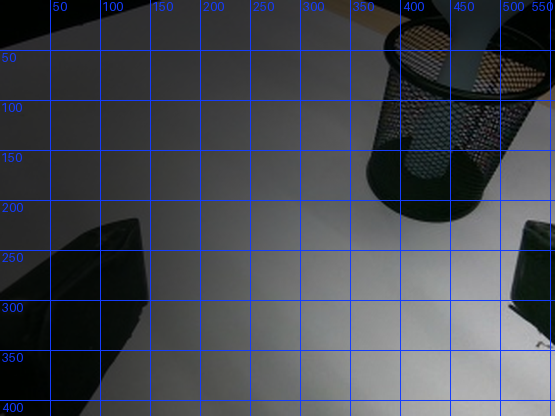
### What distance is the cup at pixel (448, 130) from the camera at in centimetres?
approx. 19.4 centimeters

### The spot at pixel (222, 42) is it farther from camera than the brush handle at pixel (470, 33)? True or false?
true

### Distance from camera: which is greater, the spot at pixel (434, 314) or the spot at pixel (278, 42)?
the spot at pixel (278, 42)

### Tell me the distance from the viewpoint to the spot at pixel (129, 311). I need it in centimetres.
approx. 7.9 centimeters

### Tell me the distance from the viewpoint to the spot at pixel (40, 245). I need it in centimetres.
approx. 24.5 centimeters

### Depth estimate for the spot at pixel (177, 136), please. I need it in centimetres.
approx. 31.2 centimeters

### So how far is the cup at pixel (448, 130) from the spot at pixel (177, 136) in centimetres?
approx. 20.9 centimeters

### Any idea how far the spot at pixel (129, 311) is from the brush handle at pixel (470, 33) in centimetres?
approx. 20.5 centimeters

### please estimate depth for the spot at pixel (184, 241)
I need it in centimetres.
approx. 24.3 centimeters

